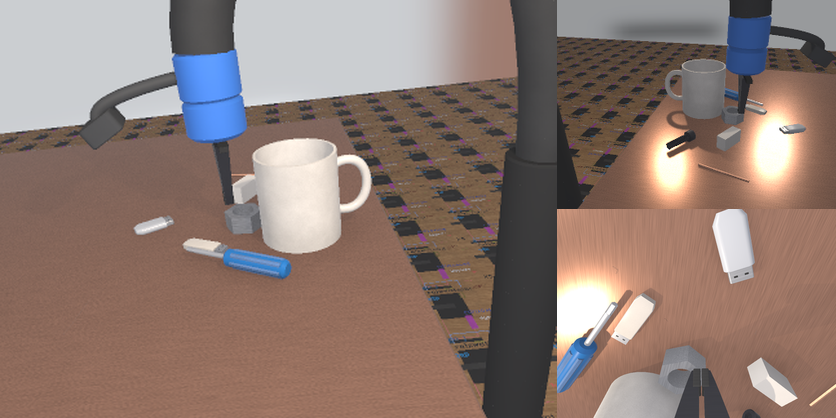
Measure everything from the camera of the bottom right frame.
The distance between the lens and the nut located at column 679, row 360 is 0.144 meters.
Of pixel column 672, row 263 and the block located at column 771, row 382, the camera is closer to pixel column 672, row 263.
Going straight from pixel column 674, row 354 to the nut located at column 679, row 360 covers 0.011 meters.
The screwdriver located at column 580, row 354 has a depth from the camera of 0.143 meters.
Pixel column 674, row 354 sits 0.153 meters from the camera.
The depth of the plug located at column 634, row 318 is 0.138 meters.
